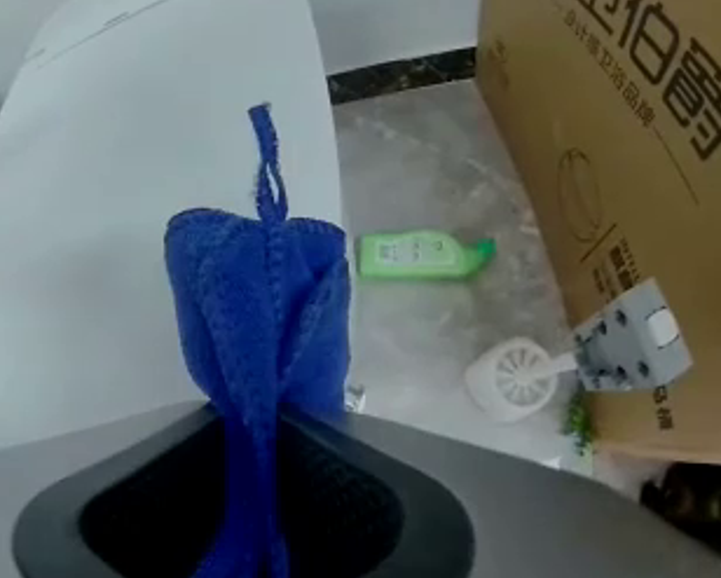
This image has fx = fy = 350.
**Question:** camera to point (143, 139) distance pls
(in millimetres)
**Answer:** 206

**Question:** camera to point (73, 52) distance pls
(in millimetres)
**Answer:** 257

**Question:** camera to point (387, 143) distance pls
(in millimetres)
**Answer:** 766

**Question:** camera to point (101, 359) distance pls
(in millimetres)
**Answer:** 168

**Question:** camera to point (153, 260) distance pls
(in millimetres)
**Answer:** 181

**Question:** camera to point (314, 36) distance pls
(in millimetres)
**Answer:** 213

